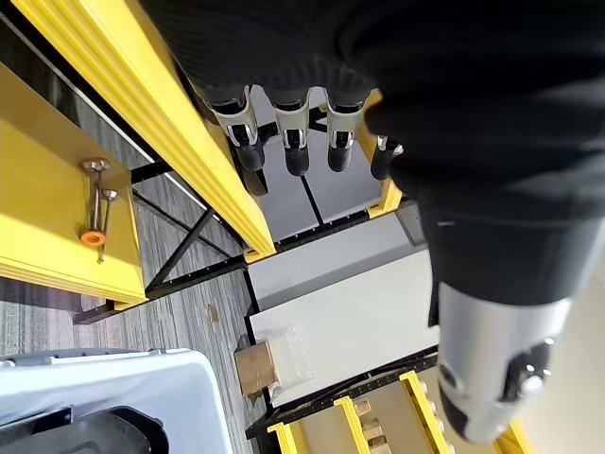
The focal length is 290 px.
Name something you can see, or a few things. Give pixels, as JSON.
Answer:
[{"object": "small cardboard box", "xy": [257, 367]}]

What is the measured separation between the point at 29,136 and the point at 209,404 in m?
0.618

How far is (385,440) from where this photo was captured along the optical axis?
1.328 meters

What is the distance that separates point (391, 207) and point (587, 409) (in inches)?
61.58

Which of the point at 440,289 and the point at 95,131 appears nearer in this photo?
the point at 440,289

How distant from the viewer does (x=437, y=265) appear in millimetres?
69

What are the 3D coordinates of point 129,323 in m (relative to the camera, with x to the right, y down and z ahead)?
(-0.536, 0.238, 0.885)

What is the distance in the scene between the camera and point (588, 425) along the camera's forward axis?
54.41 inches

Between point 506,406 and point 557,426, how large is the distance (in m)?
1.941

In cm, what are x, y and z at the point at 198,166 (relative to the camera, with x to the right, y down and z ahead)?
(-14.5, -10.1, 38.5)

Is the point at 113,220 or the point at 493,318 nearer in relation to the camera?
the point at 493,318

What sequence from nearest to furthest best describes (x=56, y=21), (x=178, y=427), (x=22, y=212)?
(x=56, y=21)
(x=178, y=427)
(x=22, y=212)

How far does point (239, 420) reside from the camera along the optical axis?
1.284 metres

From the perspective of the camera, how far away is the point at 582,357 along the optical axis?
148.0 centimetres

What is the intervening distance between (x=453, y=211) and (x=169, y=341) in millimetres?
1155

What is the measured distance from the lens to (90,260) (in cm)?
60.6

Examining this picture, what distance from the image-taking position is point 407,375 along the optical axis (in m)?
1.331

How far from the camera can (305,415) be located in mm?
1313
